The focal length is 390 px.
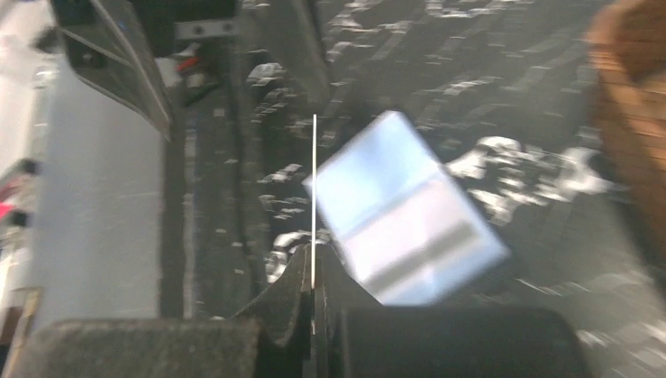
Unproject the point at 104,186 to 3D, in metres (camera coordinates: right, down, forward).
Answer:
(-0.333, -0.004, 0.555)

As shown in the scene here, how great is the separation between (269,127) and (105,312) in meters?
0.301

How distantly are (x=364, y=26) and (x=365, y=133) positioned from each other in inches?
4.67

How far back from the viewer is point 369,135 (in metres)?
0.316

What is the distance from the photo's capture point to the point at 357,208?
0.984 feet

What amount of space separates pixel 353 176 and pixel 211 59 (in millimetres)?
294

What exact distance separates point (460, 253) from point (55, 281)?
0.580 meters

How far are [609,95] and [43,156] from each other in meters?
0.875

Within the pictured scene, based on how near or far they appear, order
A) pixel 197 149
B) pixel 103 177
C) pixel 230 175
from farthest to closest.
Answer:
pixel 103 177
pixel 197 149
pixel 230 175

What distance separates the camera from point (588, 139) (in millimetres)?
239

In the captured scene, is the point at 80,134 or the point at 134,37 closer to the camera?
the point at 134,37

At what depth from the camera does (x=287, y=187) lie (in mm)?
359

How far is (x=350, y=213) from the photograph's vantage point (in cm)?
30.2

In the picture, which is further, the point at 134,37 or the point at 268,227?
the point at 268,227

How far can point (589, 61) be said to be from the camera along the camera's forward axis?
253mm

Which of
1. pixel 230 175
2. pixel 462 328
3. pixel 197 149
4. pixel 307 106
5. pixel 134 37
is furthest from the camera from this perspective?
pixel 197 149

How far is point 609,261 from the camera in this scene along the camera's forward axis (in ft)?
0.701

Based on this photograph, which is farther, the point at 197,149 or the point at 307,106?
the point at 197,149

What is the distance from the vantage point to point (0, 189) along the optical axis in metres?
0.750

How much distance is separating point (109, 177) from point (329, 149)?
1.258ft

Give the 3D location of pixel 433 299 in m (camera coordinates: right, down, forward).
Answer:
(0.064, 0.069, 0.246)

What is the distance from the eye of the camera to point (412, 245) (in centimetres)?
26.5

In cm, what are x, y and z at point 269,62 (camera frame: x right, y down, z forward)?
(-7.0, -13.9, 43.2)
